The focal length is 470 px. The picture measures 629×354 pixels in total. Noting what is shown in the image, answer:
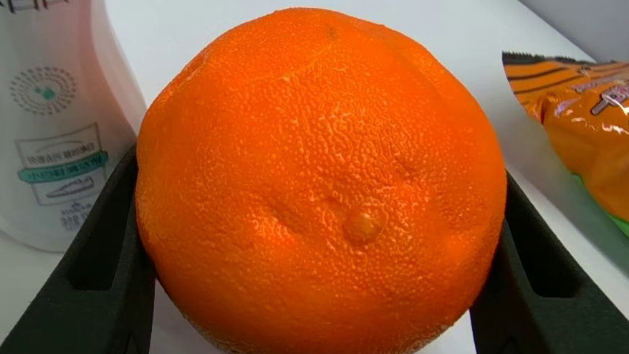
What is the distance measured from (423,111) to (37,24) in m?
0.07

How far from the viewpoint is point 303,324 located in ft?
0.25

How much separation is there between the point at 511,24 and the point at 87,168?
0.29 m

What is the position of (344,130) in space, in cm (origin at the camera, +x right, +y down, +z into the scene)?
(0.5, -0.8, 7.8)

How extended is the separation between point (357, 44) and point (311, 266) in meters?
0.04

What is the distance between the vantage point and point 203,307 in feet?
0.26

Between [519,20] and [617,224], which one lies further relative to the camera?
[519,20]

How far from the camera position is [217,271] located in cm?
7.7

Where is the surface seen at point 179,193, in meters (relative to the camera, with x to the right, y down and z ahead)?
(-0.024, 0.003, 0.080)

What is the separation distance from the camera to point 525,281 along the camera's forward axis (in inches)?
3.56

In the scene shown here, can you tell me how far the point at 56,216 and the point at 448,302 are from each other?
103 millimetres

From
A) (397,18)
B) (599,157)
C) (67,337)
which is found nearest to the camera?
(67,337)

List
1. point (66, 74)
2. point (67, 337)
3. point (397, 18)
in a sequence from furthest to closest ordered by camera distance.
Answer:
point (397, 18)
point (66, 74)
point (67, 337)

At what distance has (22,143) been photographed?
100 mm

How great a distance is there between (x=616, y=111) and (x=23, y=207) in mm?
214

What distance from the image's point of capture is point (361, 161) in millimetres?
77

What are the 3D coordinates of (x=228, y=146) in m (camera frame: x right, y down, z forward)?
(-0.015, -0.005, 0.078)

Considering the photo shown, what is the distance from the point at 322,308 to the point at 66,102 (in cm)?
7.3

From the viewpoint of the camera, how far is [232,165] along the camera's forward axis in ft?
0.25

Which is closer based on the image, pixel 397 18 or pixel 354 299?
pixel 354 299

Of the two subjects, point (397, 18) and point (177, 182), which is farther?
point (397, 18)

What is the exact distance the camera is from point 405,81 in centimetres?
8.6

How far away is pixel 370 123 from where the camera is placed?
7.9 centimetres
